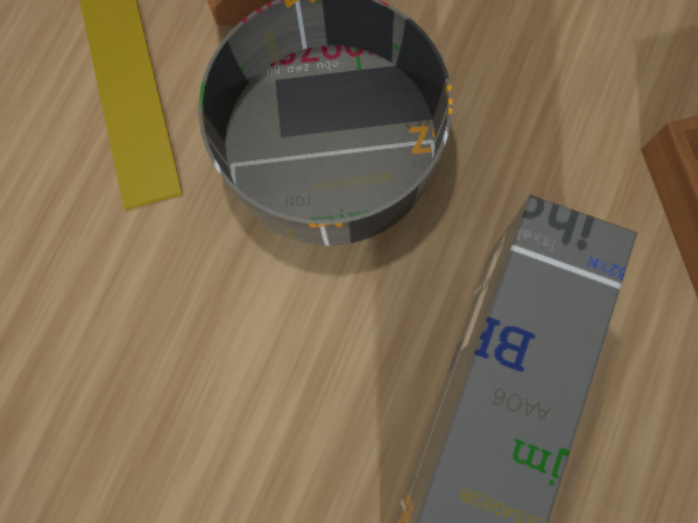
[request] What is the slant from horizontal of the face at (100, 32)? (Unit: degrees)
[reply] 0°
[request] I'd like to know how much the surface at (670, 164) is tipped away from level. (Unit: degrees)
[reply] 90°
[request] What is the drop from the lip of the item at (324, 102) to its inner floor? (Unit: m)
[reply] 0.04m
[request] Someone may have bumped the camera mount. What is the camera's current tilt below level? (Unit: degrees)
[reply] 77°
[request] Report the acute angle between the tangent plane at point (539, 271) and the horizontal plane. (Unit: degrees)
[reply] 0°
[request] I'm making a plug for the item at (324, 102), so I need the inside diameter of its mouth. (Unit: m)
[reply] 0.10m
